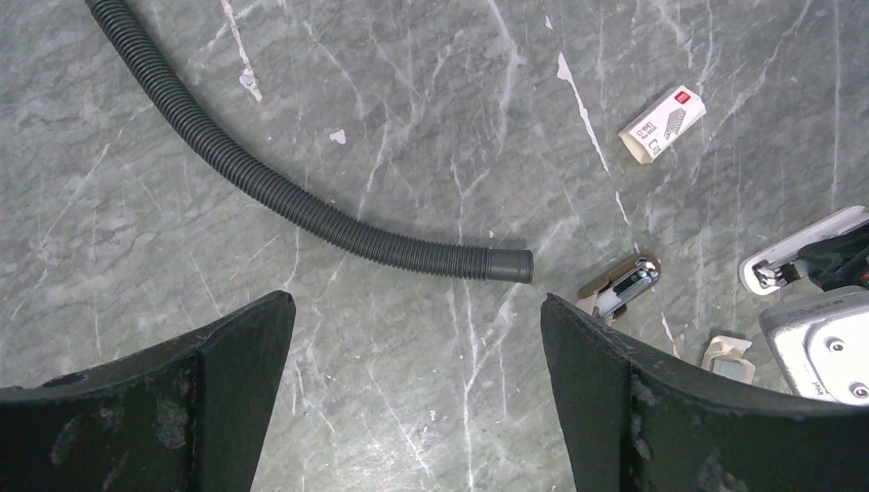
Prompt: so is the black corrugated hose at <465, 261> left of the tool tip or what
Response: No

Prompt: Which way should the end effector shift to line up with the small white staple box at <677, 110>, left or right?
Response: Right, I think.

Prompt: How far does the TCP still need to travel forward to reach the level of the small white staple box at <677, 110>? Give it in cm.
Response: Estimated 19.8 centimeters.

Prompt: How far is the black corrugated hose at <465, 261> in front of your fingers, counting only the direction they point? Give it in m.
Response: About 0.111 meters.

